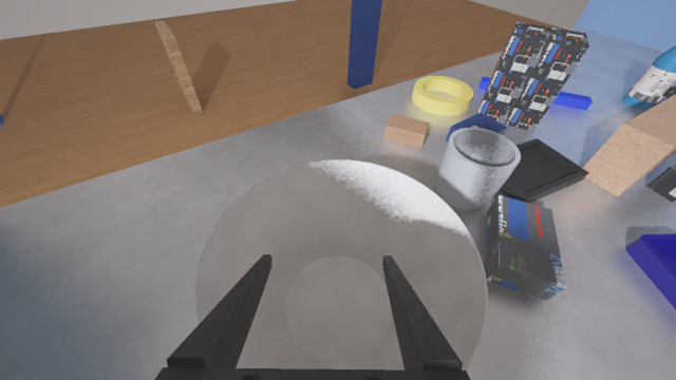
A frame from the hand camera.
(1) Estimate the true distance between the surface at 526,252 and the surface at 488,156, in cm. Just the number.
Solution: 13.2
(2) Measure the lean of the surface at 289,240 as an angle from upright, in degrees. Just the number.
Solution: 28
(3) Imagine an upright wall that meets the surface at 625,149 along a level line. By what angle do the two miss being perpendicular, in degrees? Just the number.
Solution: 90
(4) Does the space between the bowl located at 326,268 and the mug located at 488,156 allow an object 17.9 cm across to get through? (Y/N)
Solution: N
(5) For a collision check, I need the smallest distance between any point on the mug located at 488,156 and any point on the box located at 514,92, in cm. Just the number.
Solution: 12.9
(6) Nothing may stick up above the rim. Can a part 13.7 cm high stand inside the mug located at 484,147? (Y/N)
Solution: N
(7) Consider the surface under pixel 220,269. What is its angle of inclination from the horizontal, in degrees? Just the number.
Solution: 69
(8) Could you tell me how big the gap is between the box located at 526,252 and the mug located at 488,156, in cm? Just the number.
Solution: 0.5
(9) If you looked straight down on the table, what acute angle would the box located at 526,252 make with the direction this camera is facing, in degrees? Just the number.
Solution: 19
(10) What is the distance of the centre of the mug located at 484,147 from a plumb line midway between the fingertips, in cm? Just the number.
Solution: 24.4
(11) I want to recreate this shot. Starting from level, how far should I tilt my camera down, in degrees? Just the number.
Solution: 47
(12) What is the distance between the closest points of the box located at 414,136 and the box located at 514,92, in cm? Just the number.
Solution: 11.8
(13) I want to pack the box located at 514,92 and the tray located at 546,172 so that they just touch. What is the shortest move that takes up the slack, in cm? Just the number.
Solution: 4.4
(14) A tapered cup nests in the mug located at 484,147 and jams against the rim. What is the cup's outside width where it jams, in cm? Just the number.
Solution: 6.7
